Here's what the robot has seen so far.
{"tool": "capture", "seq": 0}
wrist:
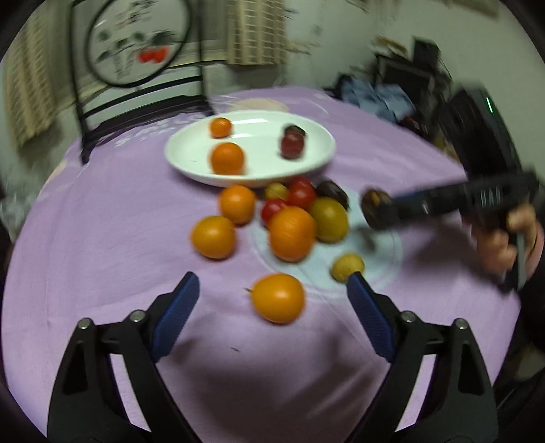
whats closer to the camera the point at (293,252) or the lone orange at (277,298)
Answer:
the lone orange at (277,298)
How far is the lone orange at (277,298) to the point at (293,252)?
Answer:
4.6 cm
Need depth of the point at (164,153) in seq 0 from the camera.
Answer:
31.8 cm
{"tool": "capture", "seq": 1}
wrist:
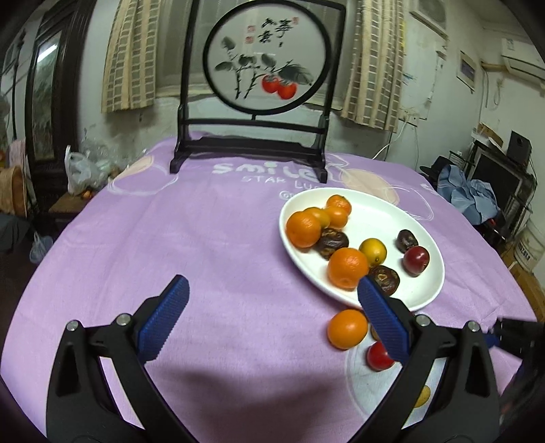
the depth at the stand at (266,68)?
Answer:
37.7 cm
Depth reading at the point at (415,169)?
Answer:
119.1 cm
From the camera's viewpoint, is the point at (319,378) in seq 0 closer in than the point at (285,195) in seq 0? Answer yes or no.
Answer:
yes
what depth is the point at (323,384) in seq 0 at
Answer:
10.3 cm
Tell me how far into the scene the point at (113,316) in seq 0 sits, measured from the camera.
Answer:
12.3 cm
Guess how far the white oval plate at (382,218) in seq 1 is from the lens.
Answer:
34.4 cm
